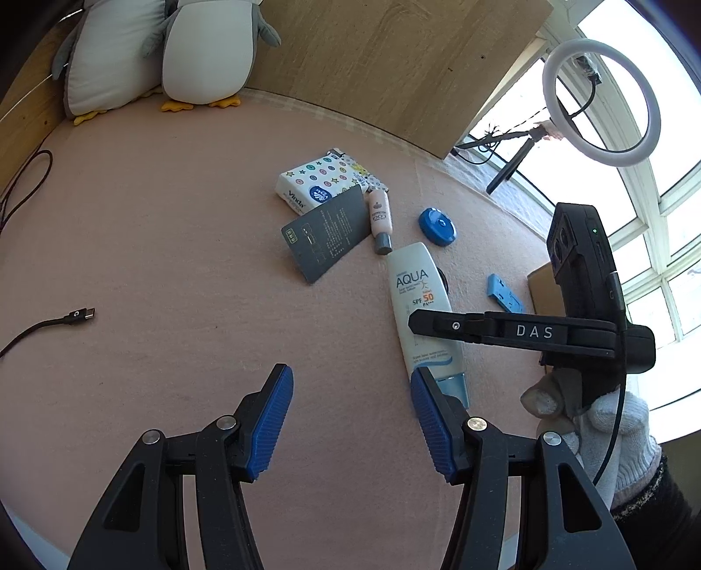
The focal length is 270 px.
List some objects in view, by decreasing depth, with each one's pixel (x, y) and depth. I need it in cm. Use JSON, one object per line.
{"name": "black tripod", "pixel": [490, 141], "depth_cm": 43.0}
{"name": "blue plastic case", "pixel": [434, 224], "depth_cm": 28.6}
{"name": "small pink tube", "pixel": [381, 224], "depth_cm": 24.4}
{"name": "dark gray card", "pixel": [316, 239], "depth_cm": 20.7}

